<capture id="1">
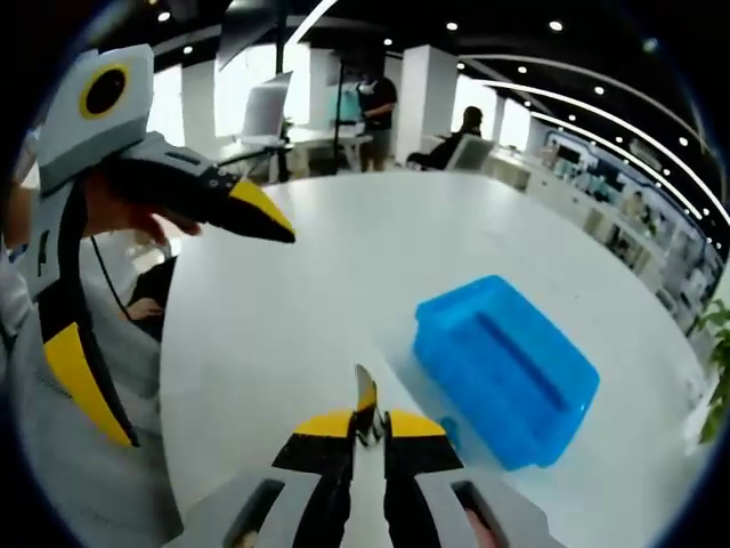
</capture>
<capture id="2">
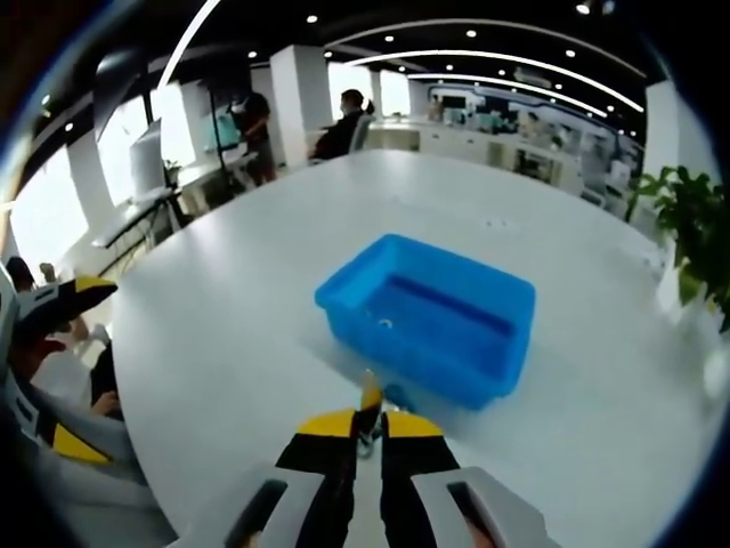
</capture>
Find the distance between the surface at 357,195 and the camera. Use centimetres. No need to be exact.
51 cm
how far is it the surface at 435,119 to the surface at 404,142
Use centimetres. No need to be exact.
165 cm
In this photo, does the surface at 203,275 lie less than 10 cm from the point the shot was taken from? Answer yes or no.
No
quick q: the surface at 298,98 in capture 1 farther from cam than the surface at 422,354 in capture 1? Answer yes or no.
Yes
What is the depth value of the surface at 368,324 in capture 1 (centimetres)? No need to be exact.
25 cm
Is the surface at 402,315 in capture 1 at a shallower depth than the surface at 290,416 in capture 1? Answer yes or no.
No
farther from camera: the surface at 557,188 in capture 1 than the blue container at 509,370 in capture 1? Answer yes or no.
Yes
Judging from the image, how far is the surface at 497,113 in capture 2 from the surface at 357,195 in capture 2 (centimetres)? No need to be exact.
513 cm
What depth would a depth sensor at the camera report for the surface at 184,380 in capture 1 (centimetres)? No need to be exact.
17 cm
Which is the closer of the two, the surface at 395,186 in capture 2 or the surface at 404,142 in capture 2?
The surface at 395,186 in capture 2
